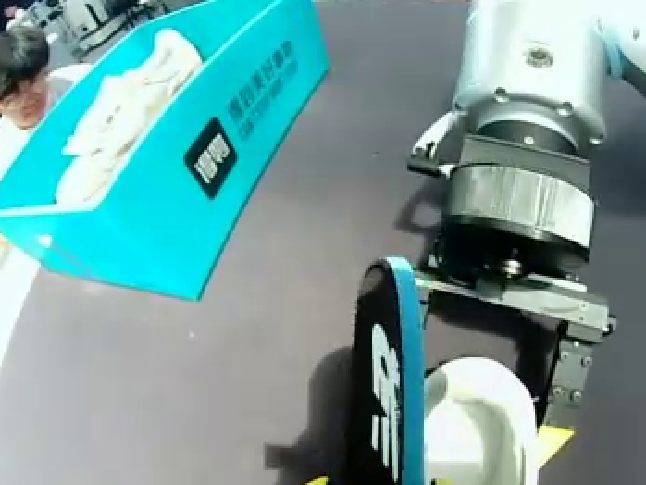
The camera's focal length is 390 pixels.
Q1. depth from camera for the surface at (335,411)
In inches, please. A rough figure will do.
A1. 10 in

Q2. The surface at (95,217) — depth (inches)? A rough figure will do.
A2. 9 in

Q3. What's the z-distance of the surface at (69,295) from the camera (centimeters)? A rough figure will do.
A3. 40 cm

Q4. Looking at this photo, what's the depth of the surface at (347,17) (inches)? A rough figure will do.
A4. 24 in

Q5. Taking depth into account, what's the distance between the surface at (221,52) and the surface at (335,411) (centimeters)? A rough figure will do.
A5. 31 cm

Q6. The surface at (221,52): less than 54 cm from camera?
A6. Yes

